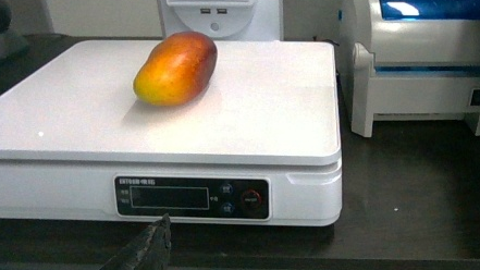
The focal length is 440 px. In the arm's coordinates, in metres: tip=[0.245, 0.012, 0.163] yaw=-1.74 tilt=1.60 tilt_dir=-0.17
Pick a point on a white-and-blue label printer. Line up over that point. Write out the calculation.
White-and-blue label printer: pixel (421, 46)
Where the gripper would land: below the image
Gap right in the image ~ 0.117 m
Gap up in the image ~ 0.403 m
Image right, in the arm's axes = (cos(yaw), sin(yaw)) = (cos(-1.74), sin(-1.74)) = (-0.168, -0.986)
Image up, in the arm's axes = (-sin(yaw), cos(yaw)) = (0.986, -0.168)
Move = gap right * image right + gap up * image up = 0.117 * (-0.168, -0.986) + 0.403 * (0.986, -0.168) = (0.378, -0.183) m
Goal = tip + move = (0.245, 0.012) + (0.378, -0.183) = (0.623, -0.171) m
Distance to move = sqrt(0.378**2 + (-0.183)**2) = 0.420 m
Lined up before the move (within 0.02 m)? 0.420 >= 0.02, so no
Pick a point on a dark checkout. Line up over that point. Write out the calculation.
Dark checkout: pixel (438, 188)
Where the gripper would land: below the image
Gap right in the image ~ 0.131 m
Gap up in the image ~ 0.304 m
Image right, in the arm's axes = (cos(yaw), sin(yaw)) = (cos(-1.74), sin(-1.74)) = (-0.168, -0.986)
Image up, in the arm's axes = (-sin(yaw), cos(yaw)) = (0.986, -0.168)
Move = gap right * image right + gap up * image up = 0.131 * (-0.168, -0.986) + 0.304 * (0.986, -0.168) = (0.278, -0.180) m
Goal = tip + move = (0.245, 0.012) + (0.278, -0.180) = (0.523, -0.168) m
Distance to move = sqrt(0.278**2 + (-0.180)**2) = 0.331 m
Lined up before the move (within 0.02 m)? 0.331 >= 0.02, so no
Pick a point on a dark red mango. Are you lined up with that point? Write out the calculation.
Dark red mango: pixel (176, 69)
Where the gripper would land: below the image
Gap right in the image ~ -0.131 m
Gap up in the image ~ 0.306 m
Image right, in the arm's axes = (cos(yaw), sin(yaw)) = (cos(-1.74), sin(-1.74)) = (-0.168, -0.986)
Image up, in the arm's axes = (-sin(yaw), cos(yaw)) = (0.986, -0.168)
Move = gap right * image right + gap up * image up = -0.131 * (-0.168, -0.986) + 0.306 * (0.986, -0.168) = (0.324, 0.078) m
Goal = tip + move = (0.245, 0.012) + (0.324, 0.078) = (0.569, 0.090) m
Distance to move = sqrt(0.324**2 + 0.078**2) = 0.333 m
Lined up (within 0.02 m)? 0.333 >= 0.02, so no
